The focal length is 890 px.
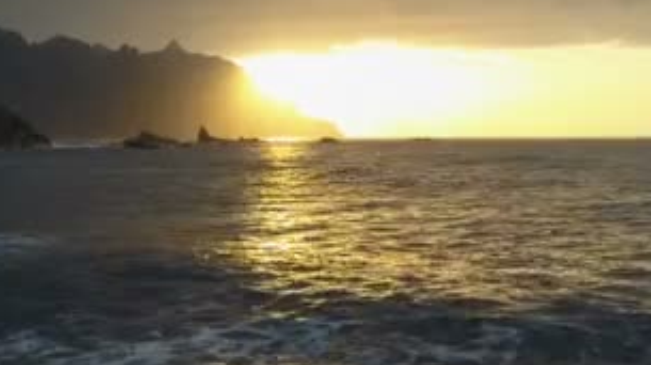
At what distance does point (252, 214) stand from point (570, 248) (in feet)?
78.2

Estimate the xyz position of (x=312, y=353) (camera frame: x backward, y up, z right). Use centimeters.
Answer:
(-2003, -379, -28)

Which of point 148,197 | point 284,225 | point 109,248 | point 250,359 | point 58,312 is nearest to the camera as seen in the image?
point 250,359

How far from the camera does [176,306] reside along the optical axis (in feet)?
83.5

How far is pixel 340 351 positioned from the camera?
796 inches

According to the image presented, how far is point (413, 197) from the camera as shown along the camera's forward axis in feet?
233

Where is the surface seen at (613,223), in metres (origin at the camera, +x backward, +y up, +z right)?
(-47.25, -2.14, 15.25)

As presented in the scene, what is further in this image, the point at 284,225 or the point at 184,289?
the point at 284,225

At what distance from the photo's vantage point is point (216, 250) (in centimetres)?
3788

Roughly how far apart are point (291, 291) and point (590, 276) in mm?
10108

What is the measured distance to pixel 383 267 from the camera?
32.8 m

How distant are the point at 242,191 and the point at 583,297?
56141 mm

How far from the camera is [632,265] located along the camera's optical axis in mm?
32417

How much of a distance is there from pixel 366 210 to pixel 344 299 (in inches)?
1313

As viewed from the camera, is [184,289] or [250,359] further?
[184,289]

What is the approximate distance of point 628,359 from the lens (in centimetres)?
1928

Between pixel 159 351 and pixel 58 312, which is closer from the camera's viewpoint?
pixel 159 351

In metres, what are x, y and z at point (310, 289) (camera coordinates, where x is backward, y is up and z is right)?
(-28.35, -3.37, -0.47)

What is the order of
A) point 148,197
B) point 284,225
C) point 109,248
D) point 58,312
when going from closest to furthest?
point 58,312, point 109,248, point 284,225, point 148,197

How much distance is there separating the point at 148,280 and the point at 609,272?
15.7m

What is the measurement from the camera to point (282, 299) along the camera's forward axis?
87.0 ft

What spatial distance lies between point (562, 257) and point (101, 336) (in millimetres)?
19532

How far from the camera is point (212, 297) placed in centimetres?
2683
